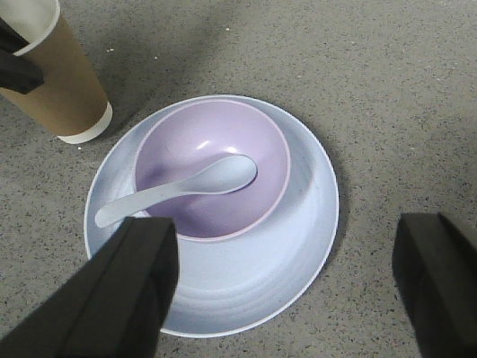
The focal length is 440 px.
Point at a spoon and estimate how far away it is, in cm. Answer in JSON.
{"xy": [232, 173], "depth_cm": 41.8}
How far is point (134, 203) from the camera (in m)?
0.343
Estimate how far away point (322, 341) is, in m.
0.359
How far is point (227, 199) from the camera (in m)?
0.413
